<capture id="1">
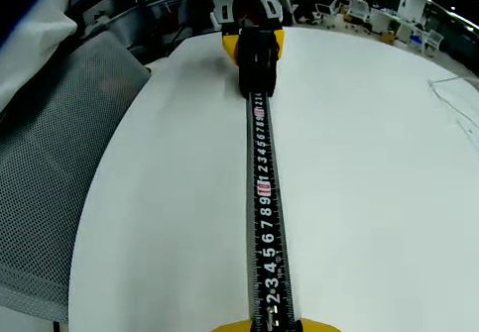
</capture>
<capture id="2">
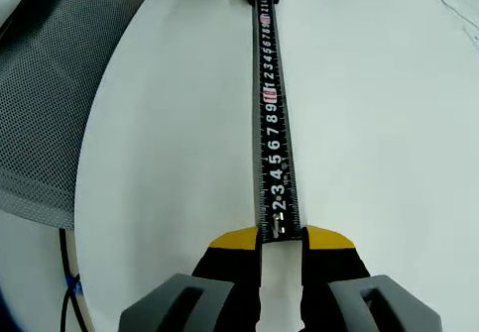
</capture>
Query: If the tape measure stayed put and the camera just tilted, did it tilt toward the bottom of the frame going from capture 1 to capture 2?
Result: yes
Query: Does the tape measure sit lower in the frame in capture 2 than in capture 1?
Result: no
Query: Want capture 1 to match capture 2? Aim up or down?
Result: down
